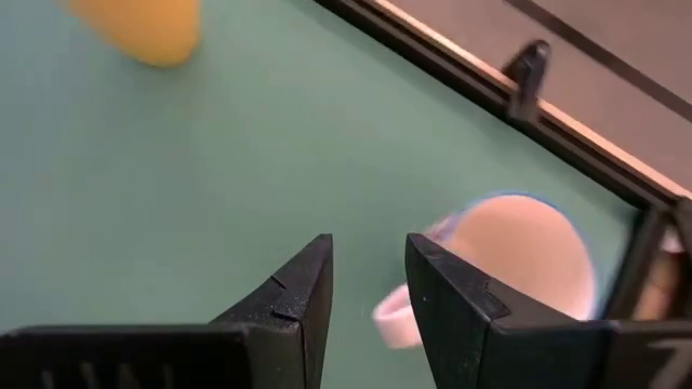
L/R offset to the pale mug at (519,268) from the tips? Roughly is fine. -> right 9 centimeters
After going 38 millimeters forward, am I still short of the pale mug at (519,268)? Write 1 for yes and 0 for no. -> 1
